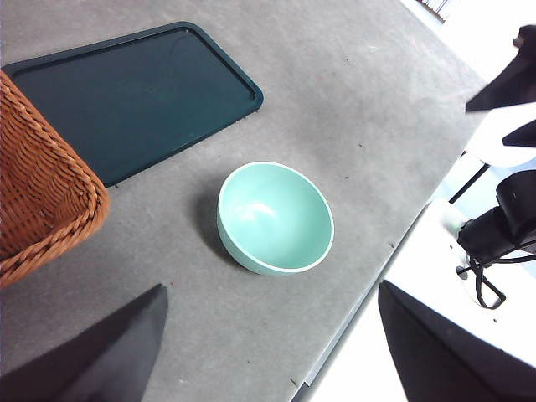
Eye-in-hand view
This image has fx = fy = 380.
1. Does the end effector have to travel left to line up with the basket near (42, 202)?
yep
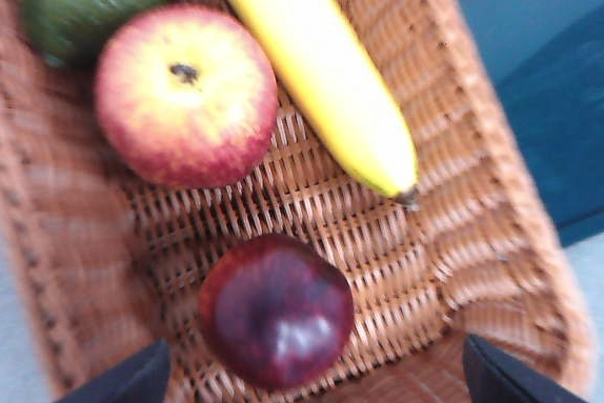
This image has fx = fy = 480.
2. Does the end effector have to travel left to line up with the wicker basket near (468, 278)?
nope
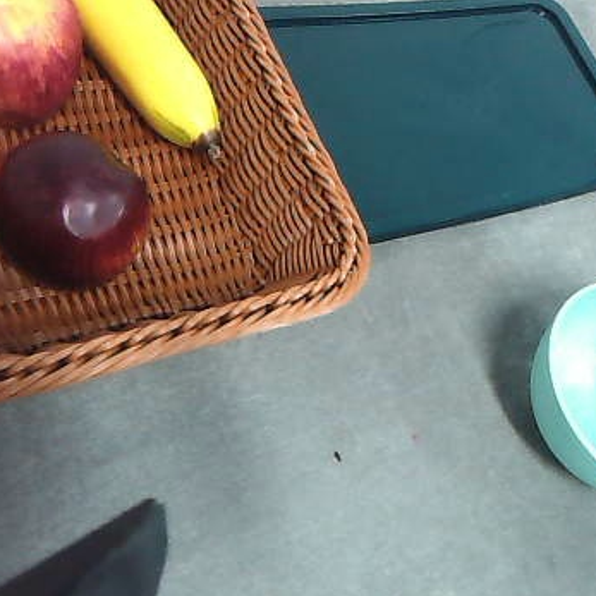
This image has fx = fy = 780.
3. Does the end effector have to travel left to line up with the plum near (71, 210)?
yep
